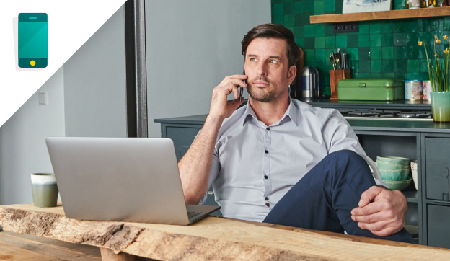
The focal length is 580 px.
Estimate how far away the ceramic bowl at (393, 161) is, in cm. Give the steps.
Endpoints: (376, 158), (409, 161)
Physical size ~ 16.5 cm
Apparent size = sqrt((409 - 376)**2 + (161 - 158)**2) = 33 px
Depth = focal length * physical size / apparent size = 580 * 16.5 / 33 = 290.0 cm
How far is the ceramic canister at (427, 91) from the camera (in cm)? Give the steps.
Endpoints: (427, 80), (427, 101)
Physical size ~ 15.0 cm
Apparent size = 101 - 80 = 21 px
Depth = focal length * physical size / apparent size = 580 * 15.0 / 21 = 414.3 cm
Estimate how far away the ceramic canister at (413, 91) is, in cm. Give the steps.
Endpoints: (413, 80), (413, 101)
Physical size ~ 15.5 cm
Apparent size = 101 - 80 = 21 px
Depth = focal length * physical size / apparent size = 580 * 15.5 / 21 = 428.1 cm
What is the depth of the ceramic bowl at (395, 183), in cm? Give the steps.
Endpoints: (384, 183), (411, 181)
Physical size ~ 13.3 cm
Apparent size = sqrt((411 - 384)**2 + (183 - 181)**2) = 27 px
Depth = focal length * physical size / apparent size = 580 * 13.3 / 27 = 285.7 cm
